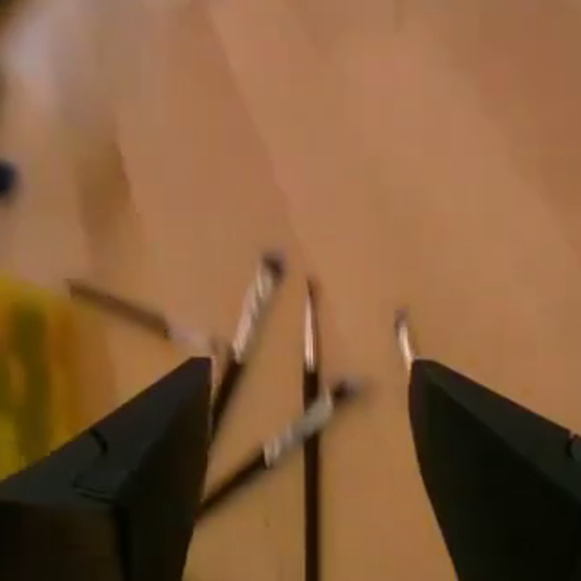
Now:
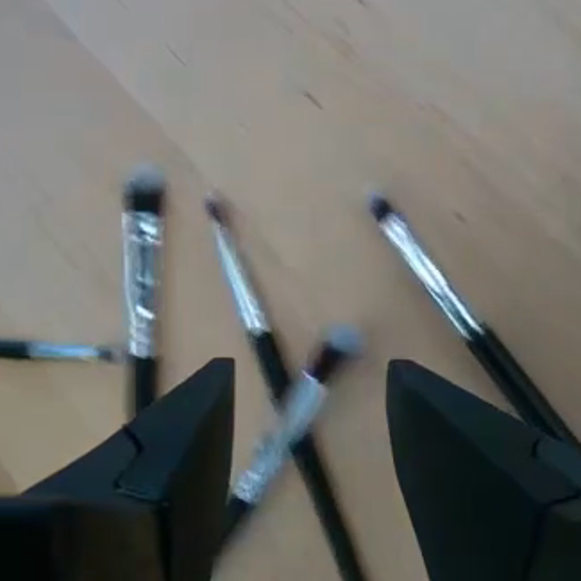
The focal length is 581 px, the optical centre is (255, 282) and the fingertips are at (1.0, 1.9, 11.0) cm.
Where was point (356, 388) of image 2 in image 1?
[351, 414]
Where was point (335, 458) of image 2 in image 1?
[326, 460]
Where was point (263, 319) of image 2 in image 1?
[314, 360]
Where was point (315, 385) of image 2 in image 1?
[329, 403]
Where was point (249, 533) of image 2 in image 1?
[255, 486]
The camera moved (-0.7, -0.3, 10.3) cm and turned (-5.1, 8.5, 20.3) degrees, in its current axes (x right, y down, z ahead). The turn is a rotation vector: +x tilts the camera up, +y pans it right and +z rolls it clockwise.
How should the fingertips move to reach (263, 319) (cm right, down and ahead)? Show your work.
Same point in image 1: (314, 360)
Lens distortion: small, but the point shifts too little to triangulate reliably
Estimated depth ≈ 15.1 cm
Right of the camera = (x - centre x) · depth / focal length = (263 - 255) · 15.1 / 581 = 0.2 cm
Down from the camera = (y - centre y) · depth / focal length = (319 - 282) · 15.1 / 581 = 1.0 cm
From the fingertips = (right, down, depth) - fingertips = (0.2, 1.0, 15.1) - (1.0, 1.9, 11.0) = (-0.8, -0.9, 4.1) cm
Between the fingers? no
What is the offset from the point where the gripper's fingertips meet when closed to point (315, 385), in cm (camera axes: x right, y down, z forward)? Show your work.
Same point in image 1: (329, 403)
Lens distortion: small
Corrected for the turn = (329, 403) rotated by (5.1, -8.5, -20.3) degrees = (271, 332)
Parallax in y = 332 - 385 = -53 px
Pixels from centre = 332 - 282 = 50 px
Depth = (focal length · move down - pixels from centre · move ahead) / parallax = (581 · (-0.3) - 50 · 10.3) / (-53) = (-174.3 - 515) / (-53) = -689.3 / (-53) = 13.0 cm
Right of the camera = (x - centre x) · depth / focal length = (315 - 255) · 13.0 / 581 = 1.3 cm
Down from the camera = (y - centre y) · depth / focal length = (385 - 282) · 13.0 / 581 = 2.3 cm
From the fingertips = (right, down, depth) - fingertips = (1.3, 2.3, 13.0) - (1.0, 1.9, 11.0) = (0.3, 0.4, 2.0) cm
Between the fingers? no
